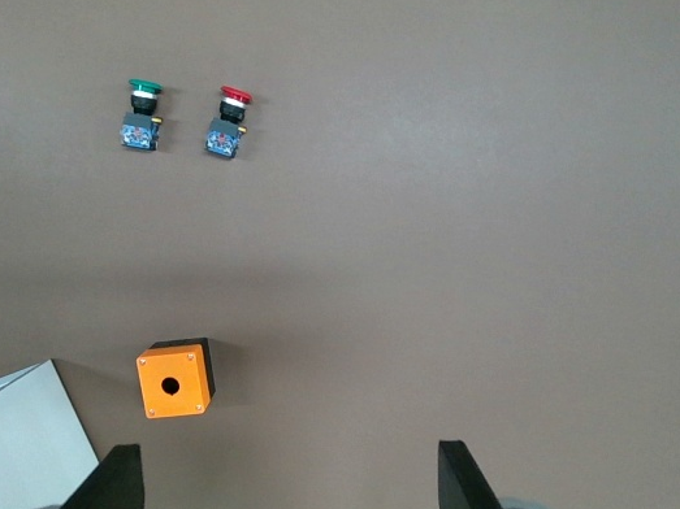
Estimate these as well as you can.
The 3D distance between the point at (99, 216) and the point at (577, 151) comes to 23.8 in.
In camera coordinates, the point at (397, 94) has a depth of 24.3 in.
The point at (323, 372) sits 26.0 in from the camera.
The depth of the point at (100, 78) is 24.0 in.
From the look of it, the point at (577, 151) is 24.8 in from the camera.
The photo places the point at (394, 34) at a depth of 23.9 in.
